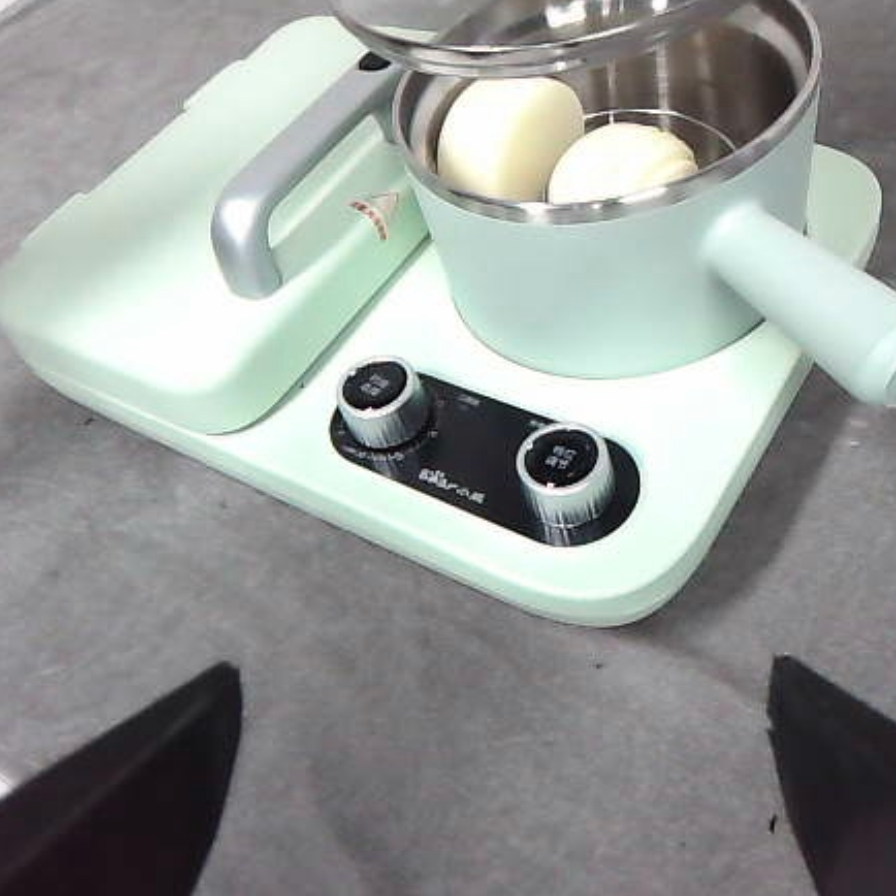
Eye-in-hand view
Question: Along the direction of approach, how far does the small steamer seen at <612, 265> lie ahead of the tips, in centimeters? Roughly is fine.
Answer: Around 22 centimeters forward.

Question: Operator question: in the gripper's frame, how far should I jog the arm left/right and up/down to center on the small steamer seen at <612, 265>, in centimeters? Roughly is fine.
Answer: It's 4 centimeters to the right and 2 centimeters up.

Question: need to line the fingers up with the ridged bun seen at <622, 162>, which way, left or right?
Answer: For the ridged bun seen at <622, 162>, it's right.

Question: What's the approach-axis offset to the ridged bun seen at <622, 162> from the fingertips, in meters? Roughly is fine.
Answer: Estimated 0.26 meters.

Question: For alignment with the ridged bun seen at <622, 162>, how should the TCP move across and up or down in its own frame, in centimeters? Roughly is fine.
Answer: To center the ridged bun seen at <622, 162> on the tool axis, the gripper moves 4 centimeters to the right and 5 centimeters up.

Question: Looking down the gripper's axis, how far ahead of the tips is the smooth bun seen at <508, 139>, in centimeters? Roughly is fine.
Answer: Still 28 centimeters.

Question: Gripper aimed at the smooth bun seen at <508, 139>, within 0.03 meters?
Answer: No.

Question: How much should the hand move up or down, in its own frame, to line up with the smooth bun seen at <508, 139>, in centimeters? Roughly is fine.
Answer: The up/down move of the end effector in its own frame that lines it up with the smooth bun seen at <508, 139> is 6 centimeters up.

